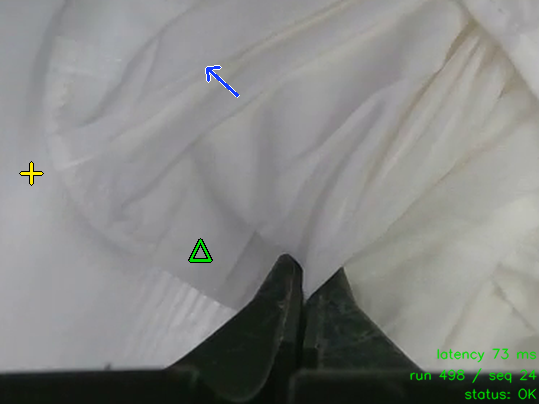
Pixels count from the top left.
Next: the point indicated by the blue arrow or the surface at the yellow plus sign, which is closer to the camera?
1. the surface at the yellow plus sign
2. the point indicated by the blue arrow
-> 2
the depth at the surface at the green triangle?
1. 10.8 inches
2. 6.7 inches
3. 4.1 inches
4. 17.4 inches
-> 2
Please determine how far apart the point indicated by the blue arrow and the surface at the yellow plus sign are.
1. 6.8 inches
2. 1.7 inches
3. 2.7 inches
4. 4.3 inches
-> 3
